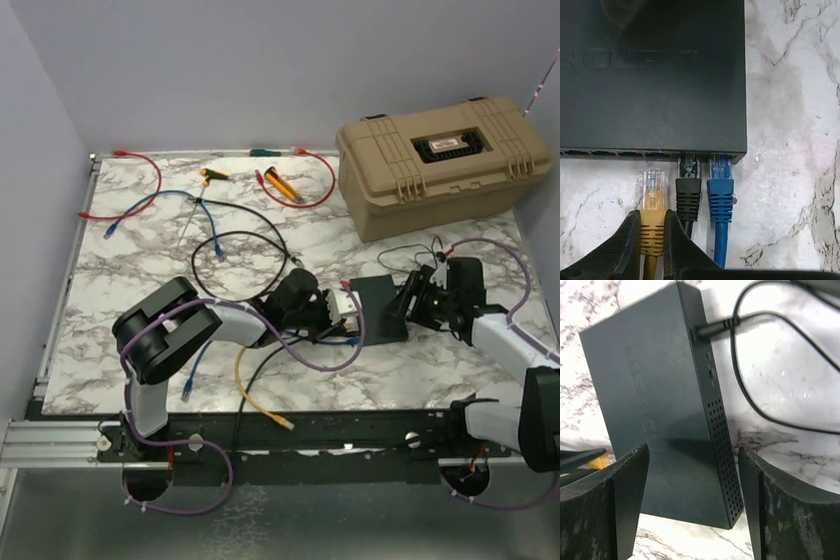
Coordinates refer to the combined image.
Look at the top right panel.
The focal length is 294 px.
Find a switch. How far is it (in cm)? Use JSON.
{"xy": [597, 73], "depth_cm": 15.3}
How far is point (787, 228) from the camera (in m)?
0.159
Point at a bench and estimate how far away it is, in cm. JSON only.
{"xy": [814, 148], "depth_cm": 16.8}
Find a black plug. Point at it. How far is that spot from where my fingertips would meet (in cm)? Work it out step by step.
Where the fingertips would meet: pixel (653, 218), depth ≈ 14.9 cm
Black plug: pixel (688, 196), depth ≈ 14.9 cm
Ahead = object depth - fingertip depth = 14.9 - 14.9 = 0.0 cm
Right of the fingertips ≈ 1.7 cm
Down from the fingertips ≈ -1.1 cm
Distance = √(ahead² + right² + down²) = √(0.0² + 1.7² + (-1.1)²) = 2.0 cm
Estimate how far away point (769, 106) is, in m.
0.174
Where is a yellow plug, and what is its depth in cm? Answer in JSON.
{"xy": [652, 194], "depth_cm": 15.2}
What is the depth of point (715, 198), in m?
0.148
